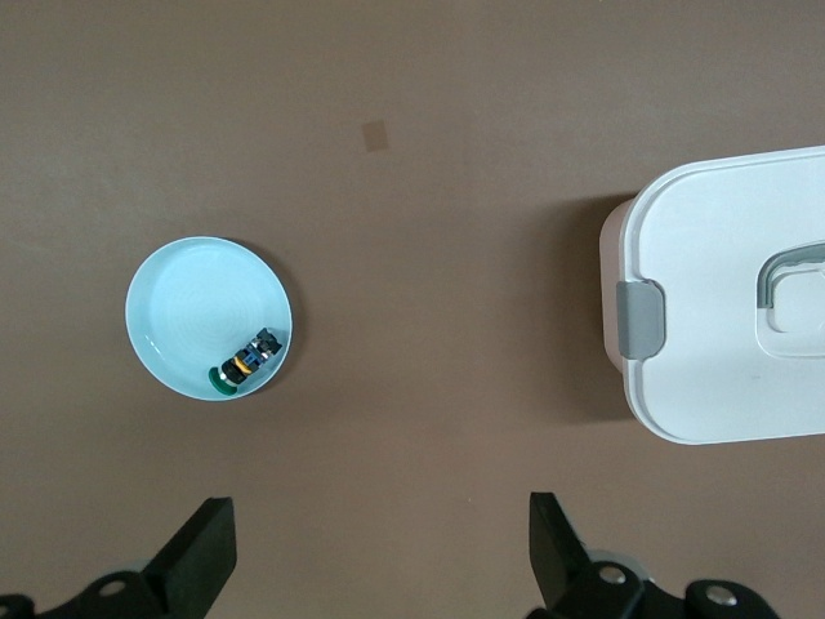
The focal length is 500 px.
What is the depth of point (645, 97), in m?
0.521
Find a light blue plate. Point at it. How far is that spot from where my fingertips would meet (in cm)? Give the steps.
Where the fingertips would meet: at (385, 504), depth ≈ 16.4 cm
Light blue plate: at (201, 297), depth ≈ 56.3 cm
Ahead = object depth - fingertip depth = 56.3 - 16.4 = 39.9 cm
Right of the fingertips ≈ -23.3 cm
Down from the fingertips ≈ -8.2 cm
Distance = √(ahead² + right² + down²) = √(39.9² + (-23.3)² + (-8.2)²) = 46.9 cm
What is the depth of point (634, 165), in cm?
53.3
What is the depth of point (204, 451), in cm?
60.0
